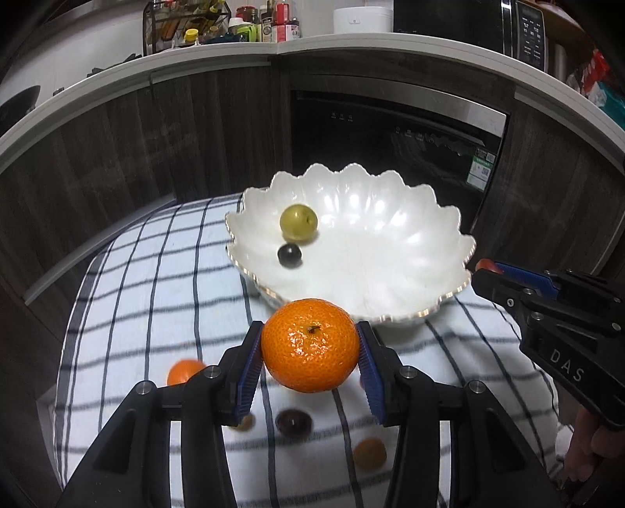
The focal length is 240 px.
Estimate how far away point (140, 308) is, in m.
0.240
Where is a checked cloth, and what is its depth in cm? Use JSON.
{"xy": [156, 297], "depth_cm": 25.4}
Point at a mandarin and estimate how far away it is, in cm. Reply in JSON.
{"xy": [309, 345], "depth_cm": 9.1}
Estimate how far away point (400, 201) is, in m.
0.335
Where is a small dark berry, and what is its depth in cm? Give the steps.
Pixel: (289, 255)
Edge pixels: (286, 243), (293, 269)
Size in pixels = √((293 − 286)² + (269 − 243)²) = 27 px
Physical size ≈ 3.2 cm
Distance = focal length × physical size ÷ size in pixels = 240 × 3.2 ÷ 27 = 28.4 cm
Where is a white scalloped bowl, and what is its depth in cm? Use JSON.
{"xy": [410, 289], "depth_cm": 25.2}
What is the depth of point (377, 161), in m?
0.542
